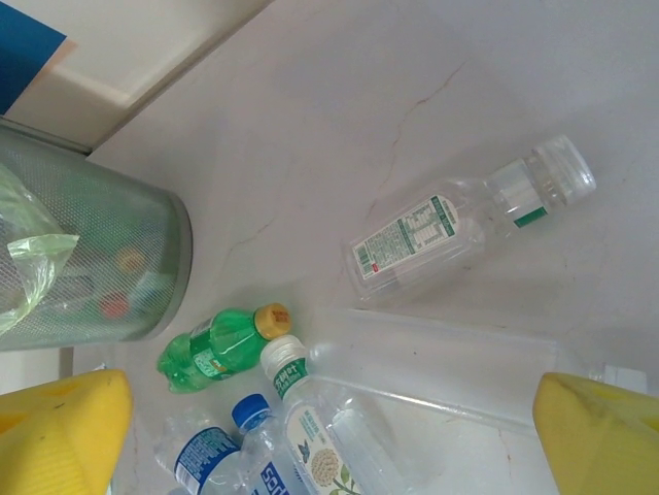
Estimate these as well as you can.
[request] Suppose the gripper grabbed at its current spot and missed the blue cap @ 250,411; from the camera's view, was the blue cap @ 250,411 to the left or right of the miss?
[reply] Left.
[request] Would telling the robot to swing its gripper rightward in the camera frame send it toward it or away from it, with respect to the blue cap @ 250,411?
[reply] Away from it.
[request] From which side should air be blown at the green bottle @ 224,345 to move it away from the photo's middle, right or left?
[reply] Right.
